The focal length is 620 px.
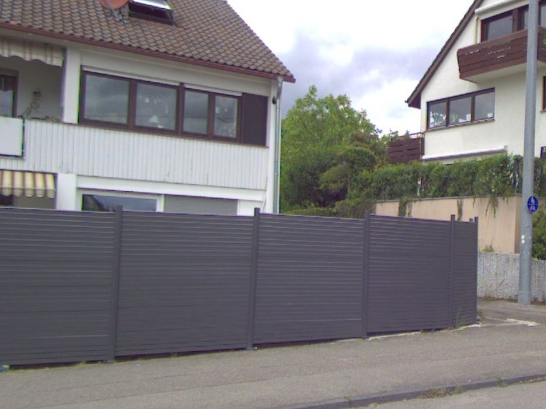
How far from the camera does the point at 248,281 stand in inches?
354

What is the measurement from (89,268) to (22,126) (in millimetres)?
7523

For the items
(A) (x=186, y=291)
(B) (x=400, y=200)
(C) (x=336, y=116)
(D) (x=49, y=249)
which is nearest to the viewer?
(D) (x=49, y=249)

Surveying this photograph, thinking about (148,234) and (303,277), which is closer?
(148,234)

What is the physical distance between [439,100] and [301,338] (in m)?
19.9

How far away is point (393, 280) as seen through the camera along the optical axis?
9.86 meters

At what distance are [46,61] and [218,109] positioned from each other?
5.57 m

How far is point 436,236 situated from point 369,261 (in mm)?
1406

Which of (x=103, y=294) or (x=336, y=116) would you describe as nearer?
(x=103, y=294)

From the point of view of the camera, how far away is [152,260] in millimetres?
8562

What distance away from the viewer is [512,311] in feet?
39.4

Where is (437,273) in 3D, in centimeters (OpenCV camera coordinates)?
(283, 114, 1033)

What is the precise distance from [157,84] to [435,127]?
1204 cm

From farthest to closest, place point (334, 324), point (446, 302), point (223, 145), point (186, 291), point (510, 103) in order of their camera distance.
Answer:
1. point (510, 103)
2. point (223, 145)
3. point (446, 302)
4. point (334, 324)
5. point (186, 291)

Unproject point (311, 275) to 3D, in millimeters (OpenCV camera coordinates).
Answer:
(594, 1021, 9350)

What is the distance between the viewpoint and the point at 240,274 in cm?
894

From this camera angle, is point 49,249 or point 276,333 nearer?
point 49,249

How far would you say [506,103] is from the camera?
2225 centimetres

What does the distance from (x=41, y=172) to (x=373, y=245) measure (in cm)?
836

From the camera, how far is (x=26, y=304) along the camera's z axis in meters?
8.00

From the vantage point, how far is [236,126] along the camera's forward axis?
16.7m

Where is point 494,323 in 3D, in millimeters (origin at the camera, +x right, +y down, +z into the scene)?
(3895, 2025, 10392)

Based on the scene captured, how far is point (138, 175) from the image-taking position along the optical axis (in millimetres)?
15631
